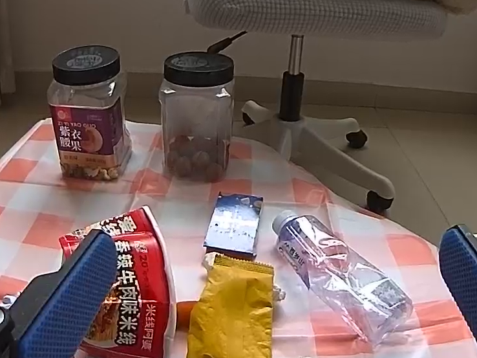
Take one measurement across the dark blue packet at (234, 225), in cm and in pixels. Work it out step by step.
Real span ≈ 5.7 cm
Opposite edges: (209, 222), (259, 228)
Span in the image = sqrt((259 - 209)^2 + (228 - 222)^2) = 50 px
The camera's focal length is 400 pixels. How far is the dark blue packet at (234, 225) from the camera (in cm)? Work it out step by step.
Depth = focal length * real span / span in the image = 400 * 5.7 / 50 = 45.6 cm
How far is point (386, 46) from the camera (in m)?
1.416
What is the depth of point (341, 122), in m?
1.131
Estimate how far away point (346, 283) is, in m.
0.343
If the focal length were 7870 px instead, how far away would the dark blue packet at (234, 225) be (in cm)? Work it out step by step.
Depth = focal length * real span / span in the image = 7870 * 5.7 / 50 = 897.2 cm
